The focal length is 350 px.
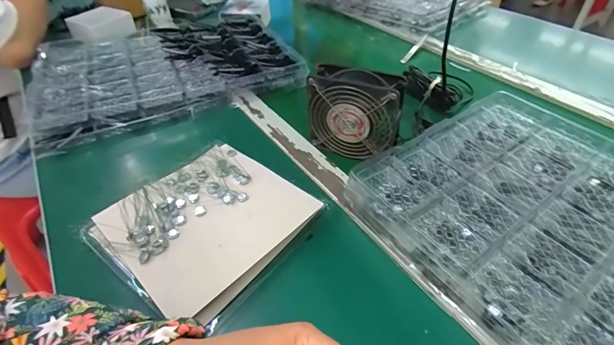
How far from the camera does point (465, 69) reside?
70.2 cm

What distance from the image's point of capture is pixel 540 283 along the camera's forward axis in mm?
307

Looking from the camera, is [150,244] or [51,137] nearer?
[150,244]

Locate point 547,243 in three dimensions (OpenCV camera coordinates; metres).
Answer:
(0.234, 0.069, 0.340)

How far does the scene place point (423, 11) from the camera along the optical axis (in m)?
0.807

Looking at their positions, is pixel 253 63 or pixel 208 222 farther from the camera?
pixel 253 63

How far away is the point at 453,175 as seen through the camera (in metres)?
0.406

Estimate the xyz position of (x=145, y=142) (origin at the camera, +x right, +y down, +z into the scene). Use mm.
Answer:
(-261, -48, 566)

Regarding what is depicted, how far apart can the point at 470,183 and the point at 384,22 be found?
2.068 feet

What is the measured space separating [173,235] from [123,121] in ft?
0.870

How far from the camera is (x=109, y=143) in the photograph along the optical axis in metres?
0.536

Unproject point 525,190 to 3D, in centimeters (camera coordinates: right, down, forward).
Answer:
(24.7, 2.0, 39.5)

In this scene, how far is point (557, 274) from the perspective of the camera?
31.5 cm

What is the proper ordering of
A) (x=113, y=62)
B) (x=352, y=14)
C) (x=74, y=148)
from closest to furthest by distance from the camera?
(x=74, y=148) → (x=113, y=62) → (x=352, y=14)

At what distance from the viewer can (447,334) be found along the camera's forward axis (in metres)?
0.310

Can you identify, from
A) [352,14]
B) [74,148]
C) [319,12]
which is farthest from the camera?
[319,12]

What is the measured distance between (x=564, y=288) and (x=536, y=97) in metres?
0.423

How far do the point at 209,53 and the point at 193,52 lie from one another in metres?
0.035

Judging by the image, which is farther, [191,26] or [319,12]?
[319,12]

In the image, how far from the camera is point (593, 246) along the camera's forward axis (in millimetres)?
339

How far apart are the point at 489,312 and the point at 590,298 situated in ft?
0.286

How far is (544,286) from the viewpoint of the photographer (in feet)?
1.000

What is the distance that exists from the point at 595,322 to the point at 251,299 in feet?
0.954
